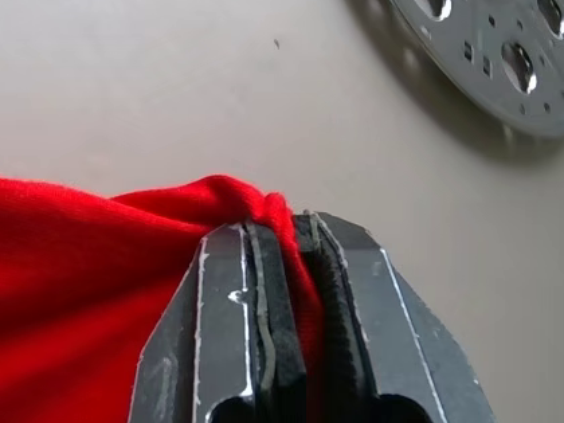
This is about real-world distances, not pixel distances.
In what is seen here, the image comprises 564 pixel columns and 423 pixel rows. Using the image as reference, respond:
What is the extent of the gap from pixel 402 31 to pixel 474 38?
0.04 m

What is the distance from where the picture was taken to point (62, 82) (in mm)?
117

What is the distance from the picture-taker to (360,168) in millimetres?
172

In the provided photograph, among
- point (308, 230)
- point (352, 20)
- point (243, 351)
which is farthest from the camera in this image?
point (352, 20)

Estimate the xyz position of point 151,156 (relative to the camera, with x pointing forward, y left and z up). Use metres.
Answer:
(0.127, 0.032, 0.014)

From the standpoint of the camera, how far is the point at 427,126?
0.658 ft

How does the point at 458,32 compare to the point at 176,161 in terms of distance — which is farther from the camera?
the point at 458,32

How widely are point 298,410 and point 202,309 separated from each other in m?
0.02

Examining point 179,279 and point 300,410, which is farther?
point 179,279

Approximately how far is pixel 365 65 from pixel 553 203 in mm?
113

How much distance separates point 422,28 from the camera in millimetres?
198

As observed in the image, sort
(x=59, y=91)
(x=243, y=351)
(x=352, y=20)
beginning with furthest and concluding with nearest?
(x=352, y=20) > (x=59, y=91) > (x=243, y=351)

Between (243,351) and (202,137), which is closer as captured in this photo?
(243,351)

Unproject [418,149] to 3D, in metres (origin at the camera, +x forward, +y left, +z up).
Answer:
(0.194, -0.049, 0.023)

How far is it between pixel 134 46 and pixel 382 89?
94 mm

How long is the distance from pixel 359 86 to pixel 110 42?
0.09m

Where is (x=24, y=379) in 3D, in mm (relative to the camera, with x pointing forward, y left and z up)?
(90, 45, -30)

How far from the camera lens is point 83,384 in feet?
0.30

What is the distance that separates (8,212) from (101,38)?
0.06 metres

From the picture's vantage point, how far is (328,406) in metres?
0.07

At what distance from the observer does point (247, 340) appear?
65 millimetres

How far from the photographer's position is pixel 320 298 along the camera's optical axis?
81mm

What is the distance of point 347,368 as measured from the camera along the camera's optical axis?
0.218ft
